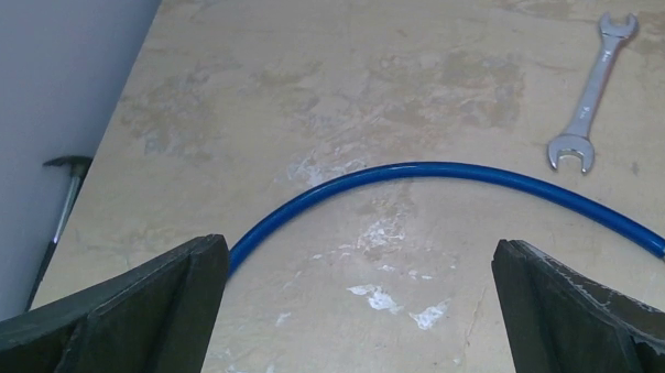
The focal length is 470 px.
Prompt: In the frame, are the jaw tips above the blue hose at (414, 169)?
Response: No.

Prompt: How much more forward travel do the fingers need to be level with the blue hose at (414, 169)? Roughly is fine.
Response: 17 cm.

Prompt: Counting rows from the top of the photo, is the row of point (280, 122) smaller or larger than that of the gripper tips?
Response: Smaller.

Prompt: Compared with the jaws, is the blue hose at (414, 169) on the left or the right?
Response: Right.

